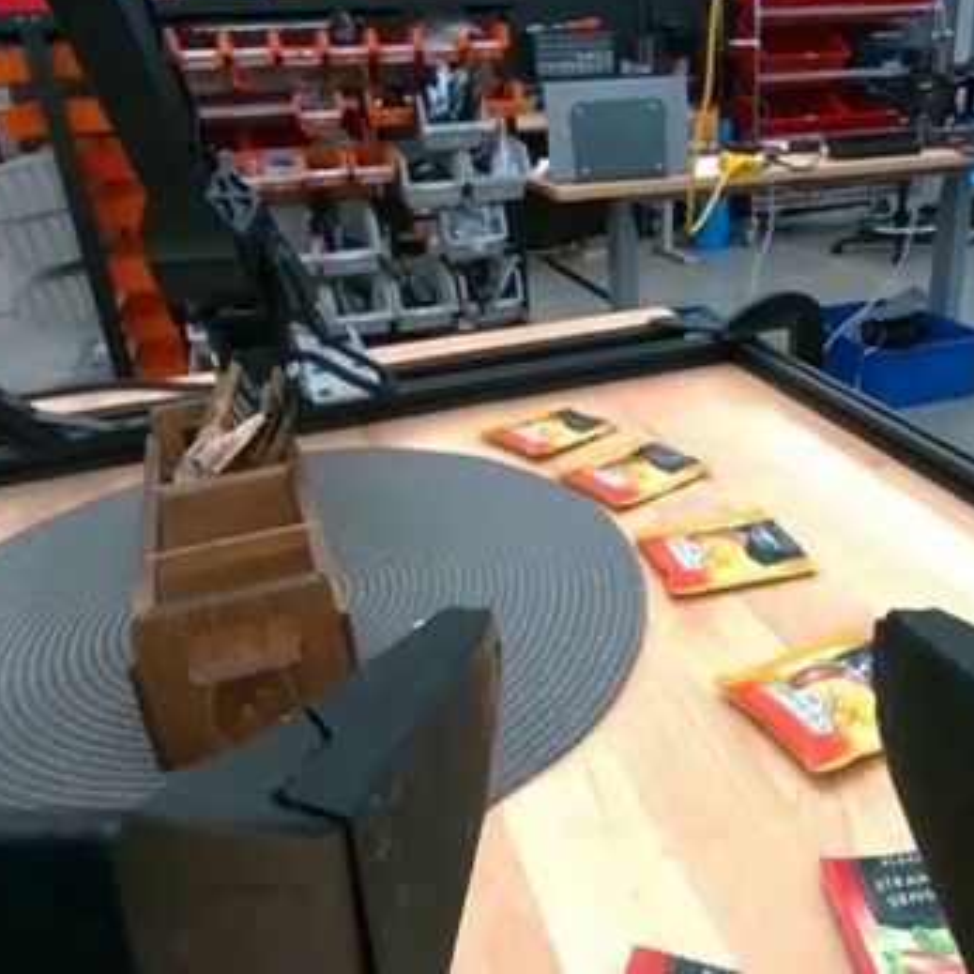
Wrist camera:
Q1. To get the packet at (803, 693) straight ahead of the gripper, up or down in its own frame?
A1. Down.

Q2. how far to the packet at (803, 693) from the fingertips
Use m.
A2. 0.269 m.

